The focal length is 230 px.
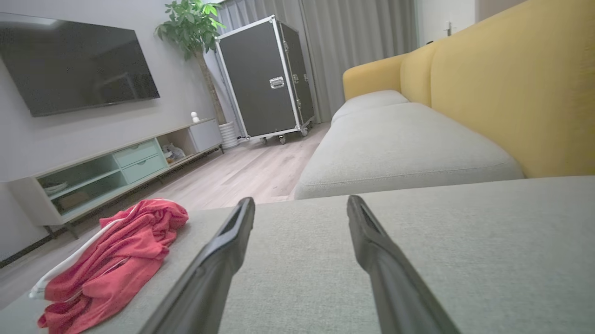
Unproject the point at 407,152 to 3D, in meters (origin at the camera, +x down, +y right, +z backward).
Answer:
(-0.088, 0.292, -0.607)

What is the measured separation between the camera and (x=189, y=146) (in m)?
2.646

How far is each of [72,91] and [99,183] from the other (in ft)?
2.525

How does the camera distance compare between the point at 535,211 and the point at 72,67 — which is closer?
the point at 535,211

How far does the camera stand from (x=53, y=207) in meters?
1.497

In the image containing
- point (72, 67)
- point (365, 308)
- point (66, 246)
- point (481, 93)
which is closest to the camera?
point (365, 308)

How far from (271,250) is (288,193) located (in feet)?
3.585

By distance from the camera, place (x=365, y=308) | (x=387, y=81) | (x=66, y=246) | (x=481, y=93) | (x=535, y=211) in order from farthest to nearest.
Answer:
(x=387, y=81), (x=66, y=246), (x=481, y=93), (x=535, y=211), (x=365, y=308)

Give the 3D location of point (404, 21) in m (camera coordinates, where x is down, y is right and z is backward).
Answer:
(-2.064, 1.333, -2.804)

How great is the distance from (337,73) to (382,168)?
10.094ft

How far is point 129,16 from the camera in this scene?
2353mm

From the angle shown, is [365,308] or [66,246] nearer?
[365,308]

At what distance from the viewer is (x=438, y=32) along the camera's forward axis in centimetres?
199.2

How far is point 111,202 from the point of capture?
215.8 centimetres

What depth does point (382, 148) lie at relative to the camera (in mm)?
667

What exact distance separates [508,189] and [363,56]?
3.281 meters

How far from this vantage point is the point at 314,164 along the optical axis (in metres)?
0.727

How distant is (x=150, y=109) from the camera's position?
250.5cm

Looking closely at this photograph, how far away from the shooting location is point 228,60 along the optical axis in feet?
8.161

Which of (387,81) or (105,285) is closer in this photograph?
(105,285)

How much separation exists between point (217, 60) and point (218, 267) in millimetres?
4188

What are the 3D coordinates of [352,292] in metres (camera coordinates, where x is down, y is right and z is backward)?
(0.107, 0.054, -0.228)

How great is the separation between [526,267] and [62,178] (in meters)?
2.475
